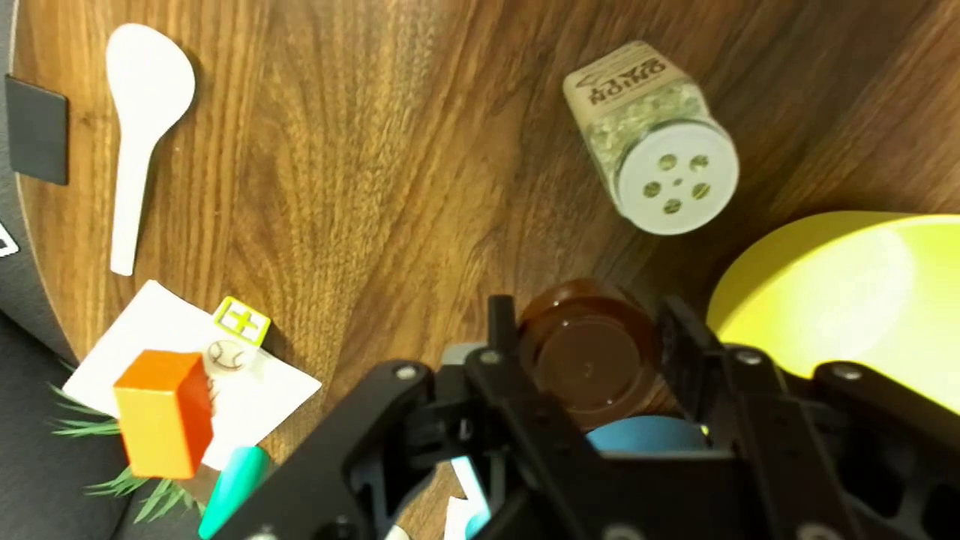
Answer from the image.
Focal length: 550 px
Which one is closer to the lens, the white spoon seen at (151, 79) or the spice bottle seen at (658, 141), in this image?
The spice bottle.
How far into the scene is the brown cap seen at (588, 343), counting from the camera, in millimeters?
160mm.
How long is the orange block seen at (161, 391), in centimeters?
6.6cm.
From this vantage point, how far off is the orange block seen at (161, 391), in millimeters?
253mm.
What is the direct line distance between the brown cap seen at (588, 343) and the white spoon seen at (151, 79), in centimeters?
23.4cm.
